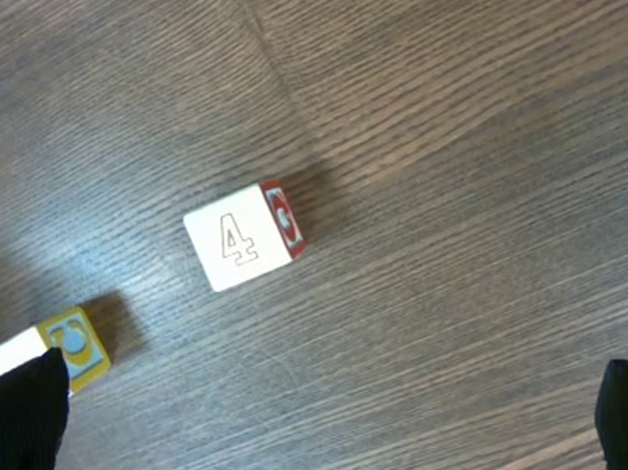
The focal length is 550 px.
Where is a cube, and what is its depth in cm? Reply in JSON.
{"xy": [245, 235], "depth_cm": 18.8}
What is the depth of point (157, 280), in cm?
22.6
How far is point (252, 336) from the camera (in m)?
0.222
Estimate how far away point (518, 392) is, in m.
0.208
